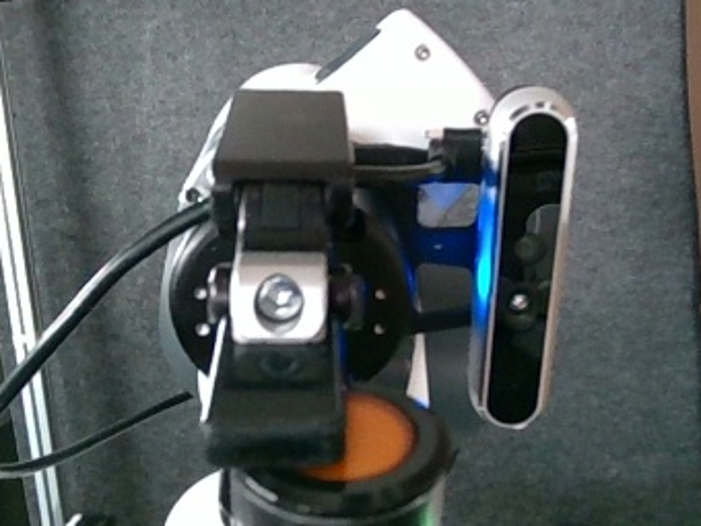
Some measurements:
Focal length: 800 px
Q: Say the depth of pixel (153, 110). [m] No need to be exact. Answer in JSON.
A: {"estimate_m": 1.4}
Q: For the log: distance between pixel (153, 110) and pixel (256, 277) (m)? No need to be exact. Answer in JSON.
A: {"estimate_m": 1.4}
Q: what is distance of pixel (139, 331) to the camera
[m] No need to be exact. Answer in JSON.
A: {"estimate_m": 1.5}
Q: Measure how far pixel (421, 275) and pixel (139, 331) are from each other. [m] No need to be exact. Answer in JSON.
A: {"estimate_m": 1.3}
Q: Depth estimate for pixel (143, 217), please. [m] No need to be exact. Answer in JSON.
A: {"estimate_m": 1.5}
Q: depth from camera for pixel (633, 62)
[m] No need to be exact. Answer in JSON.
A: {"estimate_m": 1.3}
